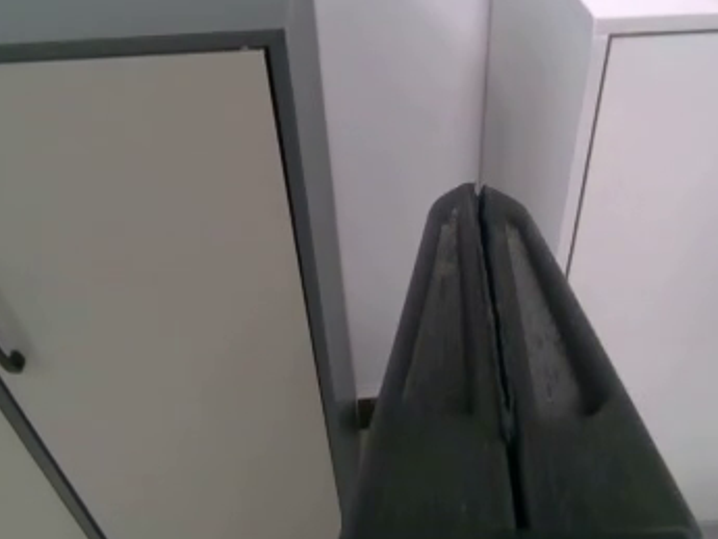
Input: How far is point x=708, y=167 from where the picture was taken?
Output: 33.6 cm.
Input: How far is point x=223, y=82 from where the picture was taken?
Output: 31.4 cm.
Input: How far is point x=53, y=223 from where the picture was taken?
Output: 35.7 cm.
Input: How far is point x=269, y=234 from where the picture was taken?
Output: 36.9 cm.
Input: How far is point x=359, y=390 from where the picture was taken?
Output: 77.4 cm.
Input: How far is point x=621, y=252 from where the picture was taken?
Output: 37.2 cm.
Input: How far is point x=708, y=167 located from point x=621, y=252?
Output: 6.6 cm.
